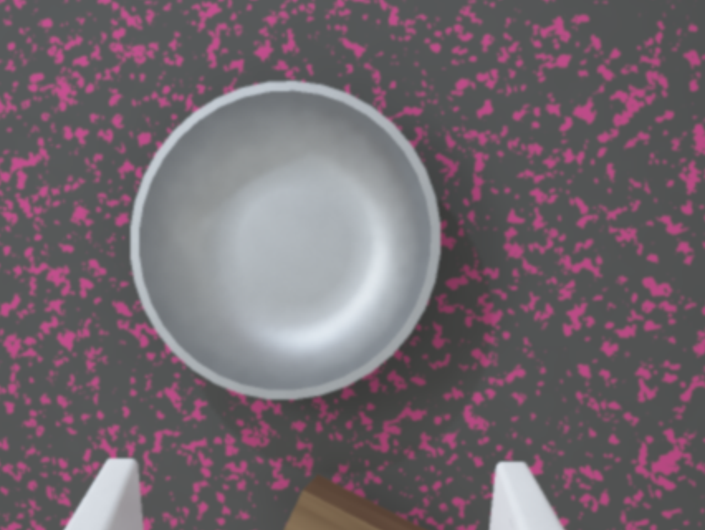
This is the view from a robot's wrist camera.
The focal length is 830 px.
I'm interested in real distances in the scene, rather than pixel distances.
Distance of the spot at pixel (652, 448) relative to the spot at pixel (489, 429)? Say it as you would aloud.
fifty-four millimetres
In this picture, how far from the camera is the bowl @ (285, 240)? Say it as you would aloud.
two hundred ninety millimetres
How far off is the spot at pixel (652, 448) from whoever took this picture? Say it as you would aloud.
two hundred seventy-three millimetres
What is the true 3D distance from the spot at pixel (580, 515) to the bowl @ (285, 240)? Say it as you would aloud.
one hundred thirty-seven millimetres
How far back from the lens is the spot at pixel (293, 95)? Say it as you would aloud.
two hundred seventy-four millimetres
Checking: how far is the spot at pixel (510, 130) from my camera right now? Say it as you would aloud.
two hundred eighty-six millimetres
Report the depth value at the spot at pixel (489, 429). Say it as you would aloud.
two hundred eighty-one millimetres
